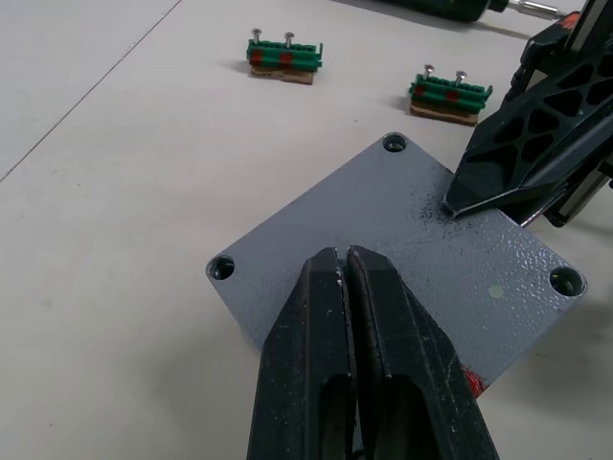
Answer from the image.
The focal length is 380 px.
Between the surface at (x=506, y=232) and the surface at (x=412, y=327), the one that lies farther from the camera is the surface at (x=506, y=232).
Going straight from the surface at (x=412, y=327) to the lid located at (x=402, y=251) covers 4.5 cm.
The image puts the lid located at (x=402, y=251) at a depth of 10.7 cm.
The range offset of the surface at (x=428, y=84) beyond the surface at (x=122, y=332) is 6.8 cm.
